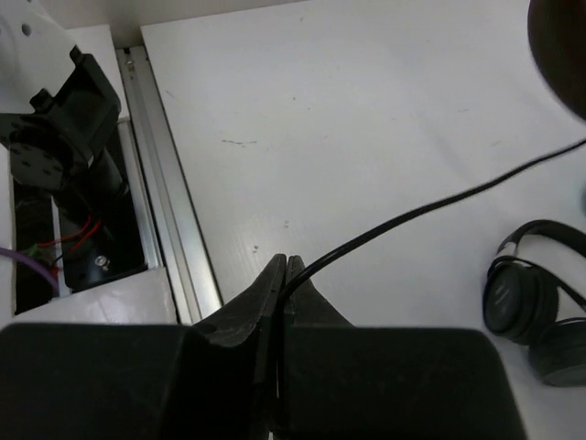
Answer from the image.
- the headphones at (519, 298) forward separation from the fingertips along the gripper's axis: 5.5 cm
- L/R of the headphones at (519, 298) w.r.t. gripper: right
